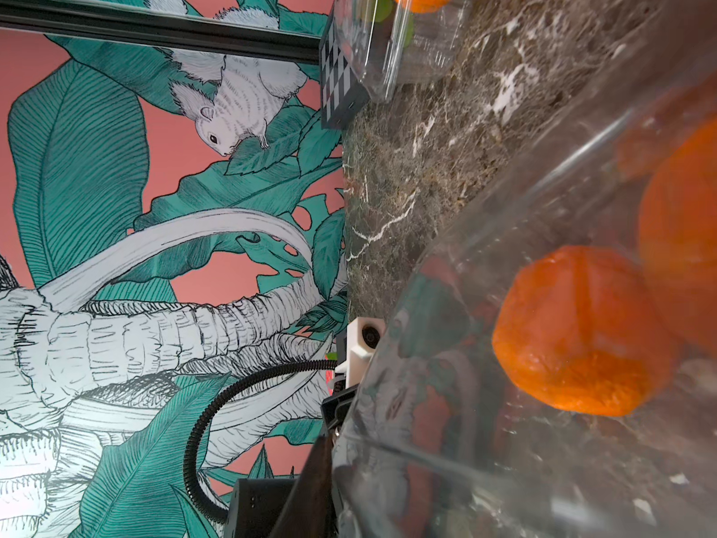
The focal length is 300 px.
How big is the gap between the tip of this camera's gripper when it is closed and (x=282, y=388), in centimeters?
55.7

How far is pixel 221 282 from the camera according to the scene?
55.7 cm

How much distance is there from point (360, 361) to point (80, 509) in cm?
64.5

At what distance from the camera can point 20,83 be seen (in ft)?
1.52

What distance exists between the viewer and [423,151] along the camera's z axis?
0.29 metres

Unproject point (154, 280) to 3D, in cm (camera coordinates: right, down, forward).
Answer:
(-36.3, 1.9, 52.4)

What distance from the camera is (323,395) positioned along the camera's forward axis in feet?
2.05

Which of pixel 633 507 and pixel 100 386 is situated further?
pixel 100 386

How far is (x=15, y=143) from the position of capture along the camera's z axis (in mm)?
464

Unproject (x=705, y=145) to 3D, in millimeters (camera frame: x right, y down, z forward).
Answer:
(116, -39, 106)

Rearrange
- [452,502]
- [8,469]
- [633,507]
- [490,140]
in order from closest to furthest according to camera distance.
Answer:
1. [452,502]
2. [633,507]
3. [490,140]
4. [8,469]

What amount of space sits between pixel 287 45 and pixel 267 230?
0.31 meters

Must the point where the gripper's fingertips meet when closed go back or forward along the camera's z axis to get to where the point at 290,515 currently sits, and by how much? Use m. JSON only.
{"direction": "back", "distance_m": 0.028}

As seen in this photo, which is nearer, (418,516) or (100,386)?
(418,516)

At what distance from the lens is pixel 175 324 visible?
0.54m

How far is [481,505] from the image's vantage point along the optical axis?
19.9cm

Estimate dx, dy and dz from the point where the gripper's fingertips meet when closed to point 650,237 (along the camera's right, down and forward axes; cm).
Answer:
(11.3, -6.4, 2.5)

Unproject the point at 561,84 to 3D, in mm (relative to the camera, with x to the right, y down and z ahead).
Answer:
(102, -87, 157)

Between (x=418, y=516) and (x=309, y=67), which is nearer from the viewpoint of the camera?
(x=418, y=516)

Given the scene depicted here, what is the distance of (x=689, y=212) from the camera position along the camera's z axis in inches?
4.25

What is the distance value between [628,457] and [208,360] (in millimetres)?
590

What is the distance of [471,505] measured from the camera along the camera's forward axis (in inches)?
7.67

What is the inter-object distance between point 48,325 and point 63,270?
8.9 centimetres

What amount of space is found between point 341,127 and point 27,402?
67.9 cm

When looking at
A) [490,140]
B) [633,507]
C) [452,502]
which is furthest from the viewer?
[490,140]

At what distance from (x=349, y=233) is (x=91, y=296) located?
45.2 cm

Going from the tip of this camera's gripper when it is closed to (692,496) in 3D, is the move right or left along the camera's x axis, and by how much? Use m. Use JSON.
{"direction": "right", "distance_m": 0.123}
